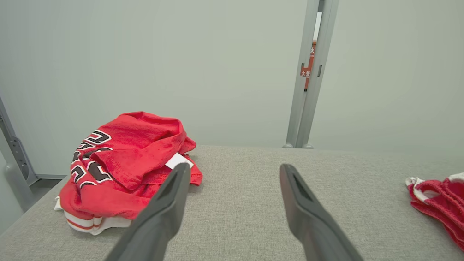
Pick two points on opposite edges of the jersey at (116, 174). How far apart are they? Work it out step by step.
True size ≈ 20.6 cm
Endpoints: (54, 210), (186, 134)
Apparent size = sqrt((186 - 54)^2 + (210 - 134)^2) = 152 px
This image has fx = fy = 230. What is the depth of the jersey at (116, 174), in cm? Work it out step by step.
Depth = focal length * true size / apparent size = 230 * 20.6 / 152 = 31.2 cm
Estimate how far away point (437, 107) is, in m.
0.70
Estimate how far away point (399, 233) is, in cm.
25.7
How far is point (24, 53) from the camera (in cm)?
64.2
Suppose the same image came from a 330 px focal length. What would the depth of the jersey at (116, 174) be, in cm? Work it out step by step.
Depth = focal length * true size / apparent size = 330 * 20.6 / 152 = 44.7 cm
